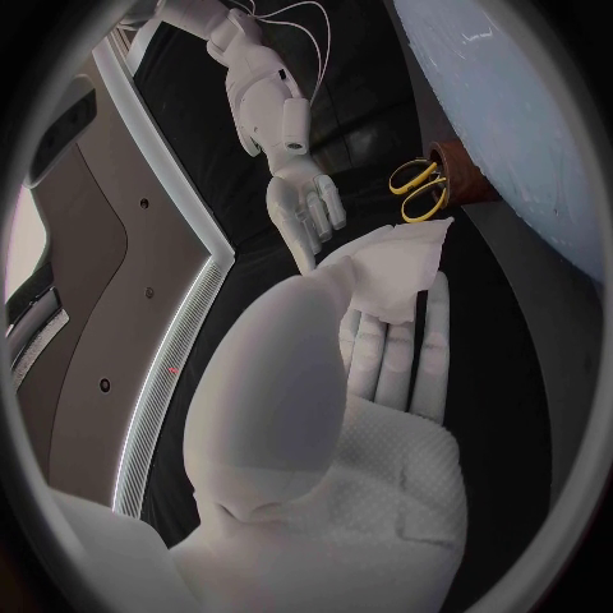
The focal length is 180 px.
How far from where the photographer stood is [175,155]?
95.0 centimetres

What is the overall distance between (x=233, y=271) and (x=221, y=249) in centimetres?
19.8

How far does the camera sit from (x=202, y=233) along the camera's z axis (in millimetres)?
1245

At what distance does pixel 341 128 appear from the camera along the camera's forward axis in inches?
31.48

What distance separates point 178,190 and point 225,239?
1.814 ft

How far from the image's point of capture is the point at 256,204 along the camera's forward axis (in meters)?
1.226

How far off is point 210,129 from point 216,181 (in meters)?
0.342

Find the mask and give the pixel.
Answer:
[391,267]

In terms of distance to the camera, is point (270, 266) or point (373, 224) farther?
point (270, 266)

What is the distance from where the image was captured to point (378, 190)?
939 mm

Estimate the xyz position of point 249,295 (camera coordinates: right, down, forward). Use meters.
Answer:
(-0.393, -0.061, 1.108)

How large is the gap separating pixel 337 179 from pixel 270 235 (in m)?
0.644

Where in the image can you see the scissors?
(418, 188)

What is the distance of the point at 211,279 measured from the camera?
1.320m

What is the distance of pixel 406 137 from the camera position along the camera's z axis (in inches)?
28.36

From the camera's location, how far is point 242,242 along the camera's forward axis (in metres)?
1.491

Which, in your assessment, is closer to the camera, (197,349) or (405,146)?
(405,146)

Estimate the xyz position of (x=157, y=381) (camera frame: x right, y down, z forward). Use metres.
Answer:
(-1.048, 0.413, 0.883)
